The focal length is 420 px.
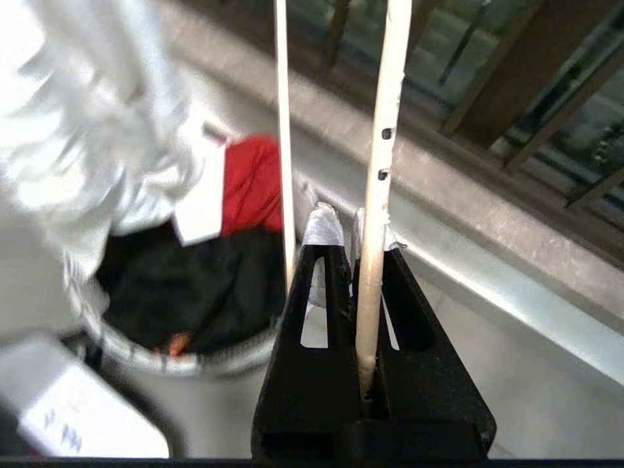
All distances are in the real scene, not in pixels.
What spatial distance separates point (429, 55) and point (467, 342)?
24.07 inches

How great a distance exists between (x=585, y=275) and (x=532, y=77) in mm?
361

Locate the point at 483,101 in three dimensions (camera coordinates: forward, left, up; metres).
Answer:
(0.689, -0.280, 0.217)

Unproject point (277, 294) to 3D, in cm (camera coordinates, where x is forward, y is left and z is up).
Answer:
(57.7, 4.9, -8.2)

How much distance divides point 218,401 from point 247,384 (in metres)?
0.064

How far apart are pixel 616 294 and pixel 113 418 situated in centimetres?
82.8

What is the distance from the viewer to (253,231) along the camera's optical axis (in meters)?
0.632

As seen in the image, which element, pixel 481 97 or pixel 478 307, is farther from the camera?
pixel 478 307

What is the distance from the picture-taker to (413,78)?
773 mm

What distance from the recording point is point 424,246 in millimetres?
915

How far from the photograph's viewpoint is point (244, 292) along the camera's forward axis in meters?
0.569

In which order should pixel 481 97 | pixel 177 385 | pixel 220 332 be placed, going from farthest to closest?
pixel 177 385
pixel 481 97
pixel 220 332

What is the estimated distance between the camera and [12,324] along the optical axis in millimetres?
811

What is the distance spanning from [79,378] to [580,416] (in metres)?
0.982

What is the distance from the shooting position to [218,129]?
3.363ft

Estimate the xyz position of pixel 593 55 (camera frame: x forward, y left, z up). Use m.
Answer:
(0.566, -0.380, 0.241)

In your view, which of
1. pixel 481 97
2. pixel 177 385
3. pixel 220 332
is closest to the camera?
pixel 220 332

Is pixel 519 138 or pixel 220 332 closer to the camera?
pixel 220 332

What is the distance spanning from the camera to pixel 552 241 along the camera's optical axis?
0.759 meters

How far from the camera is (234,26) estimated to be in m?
0.832

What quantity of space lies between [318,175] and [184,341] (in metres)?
0.494

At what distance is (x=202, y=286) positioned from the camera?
1.894 ft

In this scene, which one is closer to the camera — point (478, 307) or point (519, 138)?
point (519, 138)
